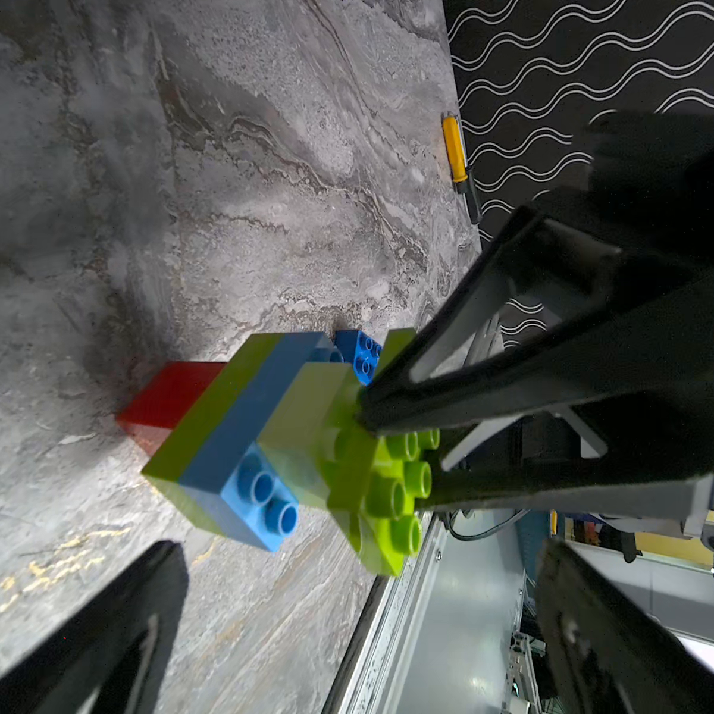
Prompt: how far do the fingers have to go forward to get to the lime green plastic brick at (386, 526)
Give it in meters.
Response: approx. 0.010 meters

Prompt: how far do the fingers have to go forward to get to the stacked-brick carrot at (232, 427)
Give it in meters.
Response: approx. 0.038 meters

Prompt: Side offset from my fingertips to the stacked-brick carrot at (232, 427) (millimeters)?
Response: left by 41 millimeters

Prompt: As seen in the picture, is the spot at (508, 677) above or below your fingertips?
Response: below

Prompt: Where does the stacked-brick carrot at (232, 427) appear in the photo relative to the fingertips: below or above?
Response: above

